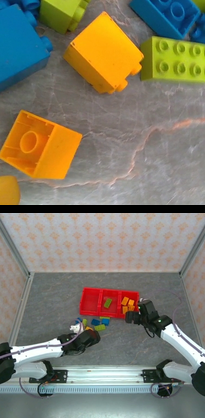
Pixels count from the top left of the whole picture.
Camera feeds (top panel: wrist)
**how far from the orange brick at pixel column 40, row 145 are the gripper tips right now**
~55 millimeters

